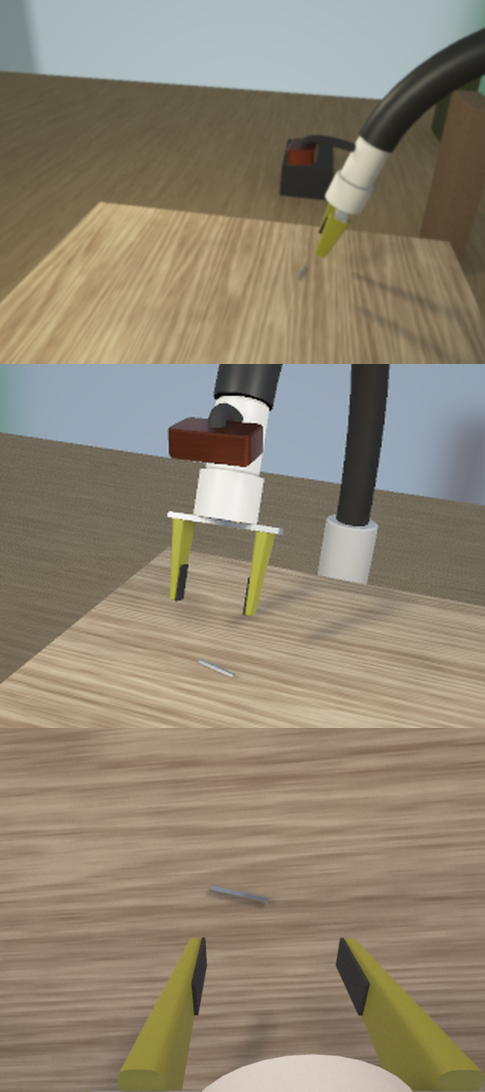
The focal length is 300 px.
Query: Estimate depth: the surface at [267, 931].
Result: Approx. 20.2 centimeters.
Query: Depth of the surface at [380, 948] from the viewer?
Result: Approx. 20.0 centimeters.
Query: What's the camera's distance to the surface at [307, 1051]?
Result: Approx. 21.2 centimeters.
Query: What's the depth of the surface at [318, 741] in this frame?
Result: Approx. 18.5 centimeters.
Query: Could you tell me how far apart the surface at [249, 780] and the surface at [267, 931] really are?
Result: Approx. 9.7 centimeters.
Query: Camera distance of the surface at [249, 780]?
Result: Approx. 19.0 centimeters.
Query: At what distance from the camera does the surface at [97, 982] appear?
Result: Approx. 21.2 centimeters.
